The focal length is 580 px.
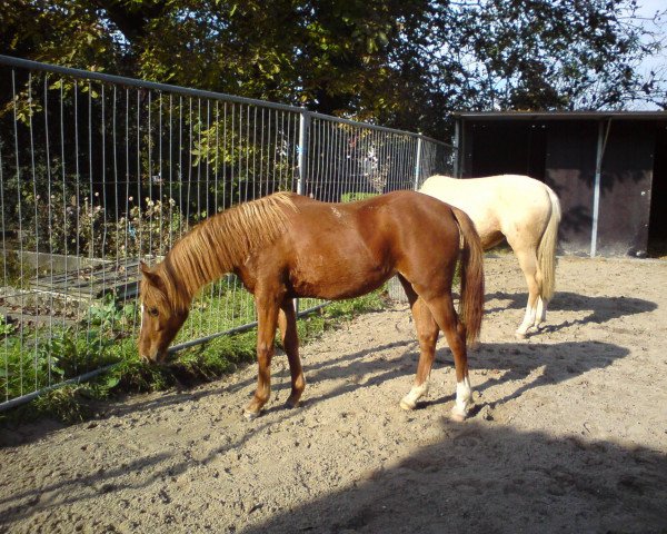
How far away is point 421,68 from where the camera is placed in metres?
15.0

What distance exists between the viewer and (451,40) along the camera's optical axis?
1714 cm

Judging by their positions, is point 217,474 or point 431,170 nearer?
point 217,474

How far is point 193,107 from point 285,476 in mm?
5320

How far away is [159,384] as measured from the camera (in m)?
4.23

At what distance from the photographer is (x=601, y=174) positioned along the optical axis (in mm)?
12305

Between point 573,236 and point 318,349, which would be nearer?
point 318,349

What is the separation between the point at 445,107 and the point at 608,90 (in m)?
7.09

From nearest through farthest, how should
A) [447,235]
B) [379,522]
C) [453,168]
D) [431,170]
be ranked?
[379,522] < [447,235] < [431,170] < [453,168]

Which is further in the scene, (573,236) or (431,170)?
(573,236)

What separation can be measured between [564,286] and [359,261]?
6312 mm

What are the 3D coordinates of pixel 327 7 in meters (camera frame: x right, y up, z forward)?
(-0.11, 4.59, 10.18)

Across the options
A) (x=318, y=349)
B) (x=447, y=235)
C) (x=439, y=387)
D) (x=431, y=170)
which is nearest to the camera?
(x=447, y=235)

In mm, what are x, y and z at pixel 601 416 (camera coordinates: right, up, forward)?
(1857, -1034, 3982)

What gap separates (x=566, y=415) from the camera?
400 centimetres

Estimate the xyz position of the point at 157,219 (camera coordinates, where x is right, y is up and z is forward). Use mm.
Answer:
(-2032, 545, 6637)

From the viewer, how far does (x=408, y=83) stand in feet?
44.5

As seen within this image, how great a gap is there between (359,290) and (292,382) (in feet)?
2.68

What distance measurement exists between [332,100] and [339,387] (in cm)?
897

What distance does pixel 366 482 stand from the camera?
119 inches

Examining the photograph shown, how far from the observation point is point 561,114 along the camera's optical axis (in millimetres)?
11414

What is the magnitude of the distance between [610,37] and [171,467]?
1828cm

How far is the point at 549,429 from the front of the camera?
12.3 feet
